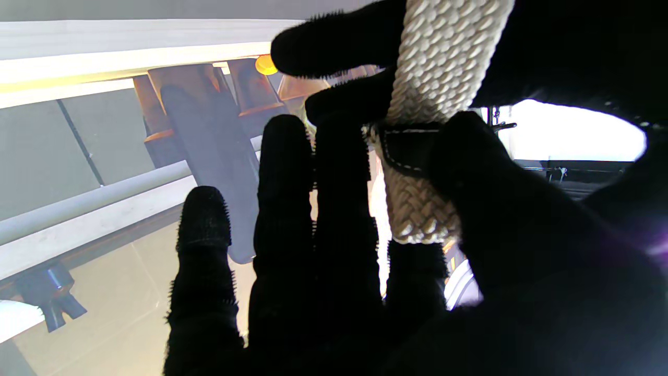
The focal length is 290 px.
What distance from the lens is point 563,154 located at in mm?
3499

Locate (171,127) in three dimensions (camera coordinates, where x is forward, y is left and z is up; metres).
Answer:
(0.323, 0.184, 0.069)

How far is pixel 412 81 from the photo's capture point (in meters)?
0.104

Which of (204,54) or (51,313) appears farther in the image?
(204,54)

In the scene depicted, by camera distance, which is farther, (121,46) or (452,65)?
(121,46)

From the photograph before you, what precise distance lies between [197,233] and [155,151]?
0.813 ft

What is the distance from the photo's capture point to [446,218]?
101mm

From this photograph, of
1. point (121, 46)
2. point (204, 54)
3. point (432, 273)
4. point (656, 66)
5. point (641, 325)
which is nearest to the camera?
point (641, 325)

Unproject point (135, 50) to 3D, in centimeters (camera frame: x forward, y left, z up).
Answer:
(29.6, 20.8, 14.4)

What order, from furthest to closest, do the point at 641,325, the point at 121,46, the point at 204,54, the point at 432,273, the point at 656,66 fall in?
the point at 204,54 > the point at 121,46 > the point at 432,273 > the point at 656,66 > the point at 641,325

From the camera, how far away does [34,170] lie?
0.804 ft

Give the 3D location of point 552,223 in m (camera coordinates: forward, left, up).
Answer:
(0.056, -0.043, -0.007)

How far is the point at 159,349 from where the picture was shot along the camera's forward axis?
30.9cm

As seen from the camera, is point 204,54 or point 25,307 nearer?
point 25,307

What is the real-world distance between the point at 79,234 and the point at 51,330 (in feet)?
0.283

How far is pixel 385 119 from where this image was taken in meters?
0.121

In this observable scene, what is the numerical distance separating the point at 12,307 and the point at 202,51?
1.009 ft

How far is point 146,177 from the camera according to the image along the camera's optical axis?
11.98 inches

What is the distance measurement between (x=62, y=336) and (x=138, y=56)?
280mm

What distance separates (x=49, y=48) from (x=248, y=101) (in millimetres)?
196

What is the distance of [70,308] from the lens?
258 mm

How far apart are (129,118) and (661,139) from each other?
1.244ft

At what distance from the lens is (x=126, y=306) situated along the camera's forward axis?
28.8 cm
